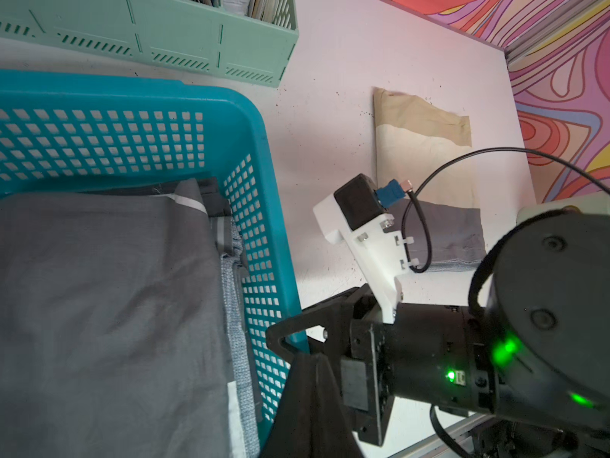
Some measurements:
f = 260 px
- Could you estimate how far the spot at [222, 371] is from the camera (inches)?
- 9.0 in
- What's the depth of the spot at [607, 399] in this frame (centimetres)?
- 8.2 cm
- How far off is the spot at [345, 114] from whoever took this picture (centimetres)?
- 40.3 cm
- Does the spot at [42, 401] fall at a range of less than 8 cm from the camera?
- No
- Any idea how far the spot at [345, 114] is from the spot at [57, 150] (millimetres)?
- 346 mm
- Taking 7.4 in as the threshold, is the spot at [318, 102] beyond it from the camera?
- Yes
